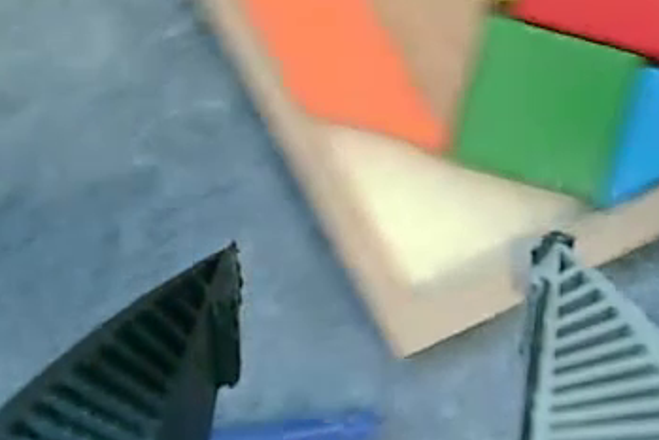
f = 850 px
Would the right arm have the shorter reach to the green square, if arms stood at the photo's left and right edges?
=> yes
With the gripper at the image centre, which of its sides is more likely to bump the green square, right or left?
=> right
